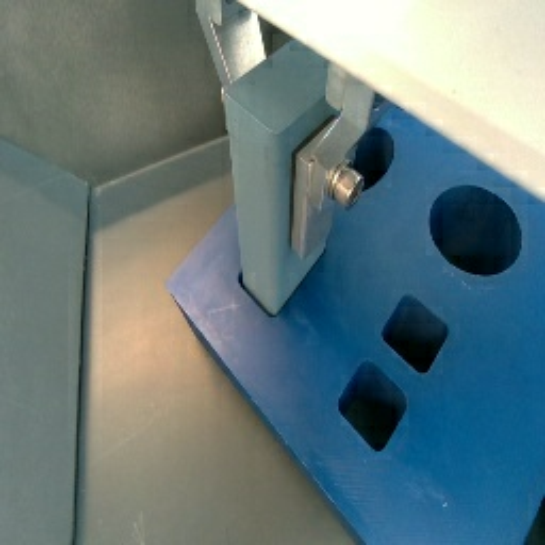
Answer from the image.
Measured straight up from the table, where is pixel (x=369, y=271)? 4.7 cm
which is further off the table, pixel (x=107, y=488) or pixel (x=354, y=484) pixel (x=354, y=484)
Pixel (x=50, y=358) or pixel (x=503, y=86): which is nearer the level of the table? pixel (x=50, y=358)
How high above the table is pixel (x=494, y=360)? 4.6 cm
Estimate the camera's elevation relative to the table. 19.8 cm
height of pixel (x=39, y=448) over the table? 1.8 cm
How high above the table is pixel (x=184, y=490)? 0.0 cm
